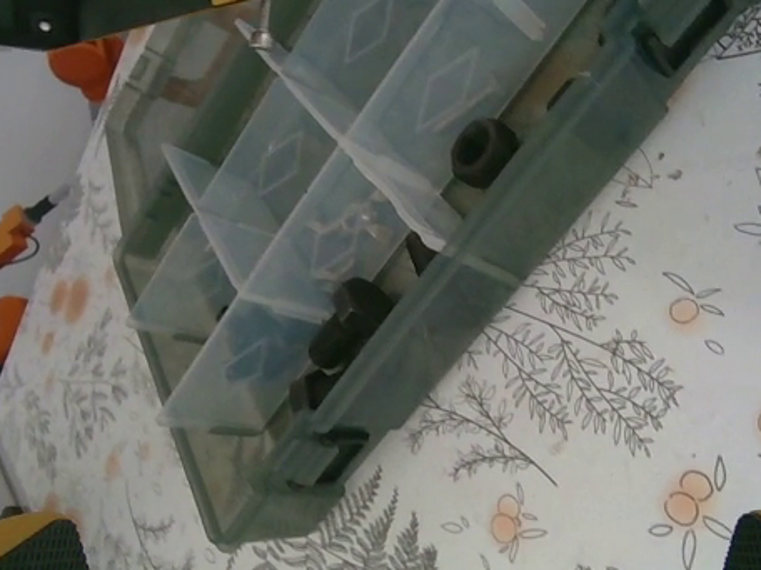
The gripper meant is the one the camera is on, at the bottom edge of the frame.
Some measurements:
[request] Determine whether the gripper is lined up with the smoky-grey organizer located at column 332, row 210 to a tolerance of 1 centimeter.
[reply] No.
